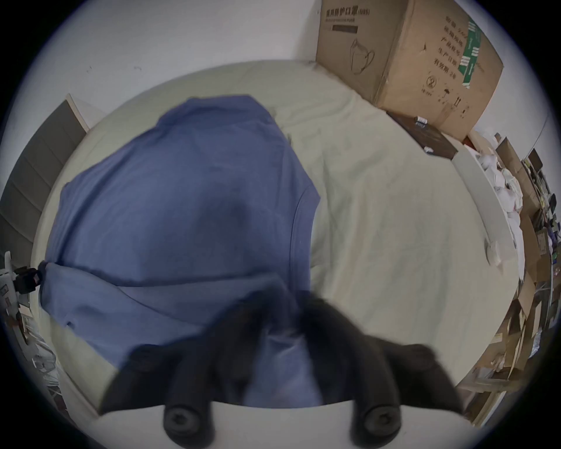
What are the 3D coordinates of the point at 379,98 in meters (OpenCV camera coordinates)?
(0.251, -0.318, 0.286)

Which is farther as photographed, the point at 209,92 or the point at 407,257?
the point at 209,92

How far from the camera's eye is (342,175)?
0.184m

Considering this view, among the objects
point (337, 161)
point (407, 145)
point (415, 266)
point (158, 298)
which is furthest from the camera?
point (407, 145)

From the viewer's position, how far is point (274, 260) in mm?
136

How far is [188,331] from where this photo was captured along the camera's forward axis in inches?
4.28

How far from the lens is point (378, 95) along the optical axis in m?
0.283

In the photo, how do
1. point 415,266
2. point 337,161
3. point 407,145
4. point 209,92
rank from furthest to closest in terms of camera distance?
1. point 209,92
2. point 407,145
3. point 337,161
4. point 415,266

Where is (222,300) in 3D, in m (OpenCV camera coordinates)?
(-0.046, 0.060, 0.119)

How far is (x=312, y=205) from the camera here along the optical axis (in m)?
0.163

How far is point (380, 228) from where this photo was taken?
0.156m

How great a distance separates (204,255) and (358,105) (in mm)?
418

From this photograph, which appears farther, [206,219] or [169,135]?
[169,135]

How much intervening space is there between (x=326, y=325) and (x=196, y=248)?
0.121 m

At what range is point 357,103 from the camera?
0.961ft

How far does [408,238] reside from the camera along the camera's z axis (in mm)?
151

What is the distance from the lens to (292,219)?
0.497 ft

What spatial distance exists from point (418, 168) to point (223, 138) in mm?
305

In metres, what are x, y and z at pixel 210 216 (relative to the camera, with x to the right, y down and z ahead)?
(-0.066, -0.008, 0.148)

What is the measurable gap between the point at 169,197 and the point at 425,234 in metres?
0.306

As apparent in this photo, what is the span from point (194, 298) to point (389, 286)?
17.8cm

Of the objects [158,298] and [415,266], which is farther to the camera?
[415,266]

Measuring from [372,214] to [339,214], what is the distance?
40 mm
